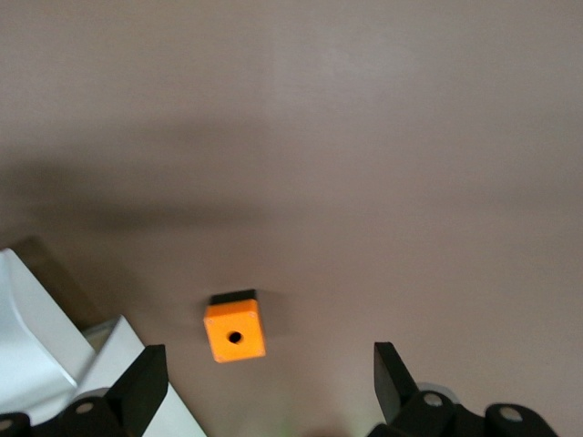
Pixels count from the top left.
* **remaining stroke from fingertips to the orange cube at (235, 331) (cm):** 33
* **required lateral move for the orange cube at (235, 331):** left
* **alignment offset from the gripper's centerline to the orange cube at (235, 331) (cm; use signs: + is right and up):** [-7, -14]
